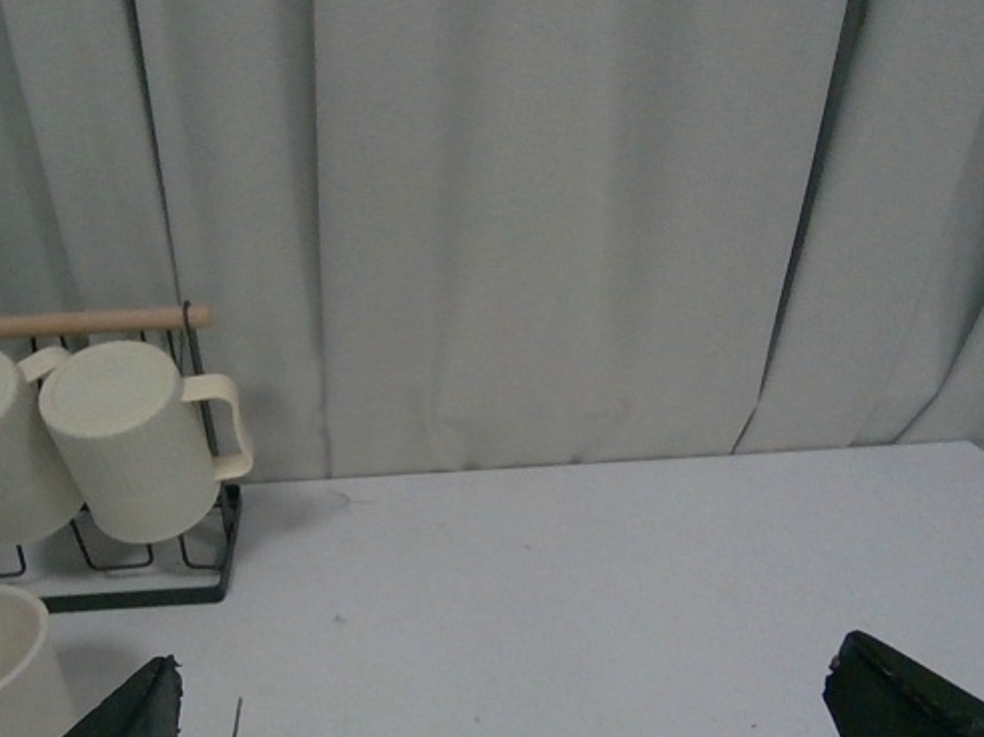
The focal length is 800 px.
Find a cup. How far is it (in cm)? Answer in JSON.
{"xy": [119, 413], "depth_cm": 42.1}
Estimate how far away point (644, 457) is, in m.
0.668
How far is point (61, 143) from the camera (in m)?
0.471
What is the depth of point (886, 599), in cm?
51.2
